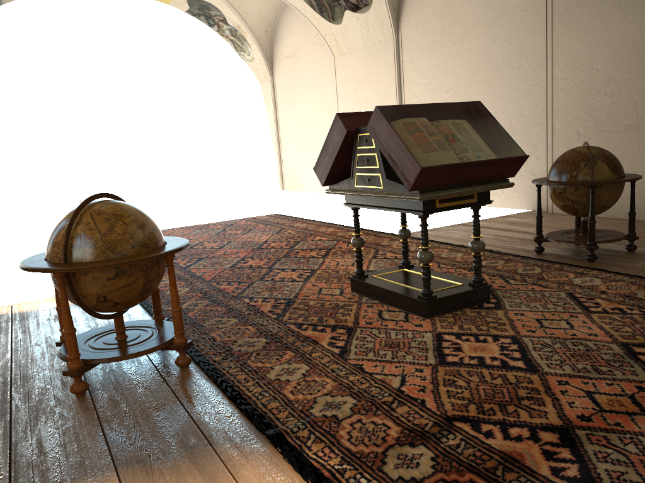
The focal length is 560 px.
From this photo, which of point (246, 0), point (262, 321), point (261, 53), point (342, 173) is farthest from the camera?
point (261, 53)

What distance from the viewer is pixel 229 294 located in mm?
6594

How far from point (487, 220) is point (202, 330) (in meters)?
6.91

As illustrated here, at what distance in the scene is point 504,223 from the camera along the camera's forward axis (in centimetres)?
1010

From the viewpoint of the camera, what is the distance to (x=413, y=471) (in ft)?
9.23

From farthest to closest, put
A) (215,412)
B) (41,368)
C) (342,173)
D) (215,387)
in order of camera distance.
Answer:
1. (342,173)
2. (41,368)
3. (215,387)
4. (215,412)

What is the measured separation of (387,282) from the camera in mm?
5875

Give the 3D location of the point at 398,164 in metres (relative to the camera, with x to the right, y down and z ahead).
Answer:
(0.65, -0.76, 4.78)

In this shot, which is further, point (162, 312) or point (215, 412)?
point (162, 312)

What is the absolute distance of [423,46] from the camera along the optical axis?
1347cm

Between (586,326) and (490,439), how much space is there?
6.77 feet

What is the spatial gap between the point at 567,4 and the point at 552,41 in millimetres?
649

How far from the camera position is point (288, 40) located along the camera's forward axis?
769 inches

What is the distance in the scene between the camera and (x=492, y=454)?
2917mm

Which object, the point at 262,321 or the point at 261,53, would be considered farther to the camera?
the point at 261,53

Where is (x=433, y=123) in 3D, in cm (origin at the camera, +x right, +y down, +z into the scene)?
(99, -116, 500)

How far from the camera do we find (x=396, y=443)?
3096mm

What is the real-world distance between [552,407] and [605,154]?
4.60 meters

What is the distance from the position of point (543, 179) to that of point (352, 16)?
382 inches

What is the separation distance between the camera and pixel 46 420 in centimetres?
379

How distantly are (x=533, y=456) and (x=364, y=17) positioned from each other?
14.0m

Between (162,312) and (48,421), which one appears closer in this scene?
(48,421)

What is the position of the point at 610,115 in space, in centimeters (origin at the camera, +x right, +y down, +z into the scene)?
(490, -234, 952)
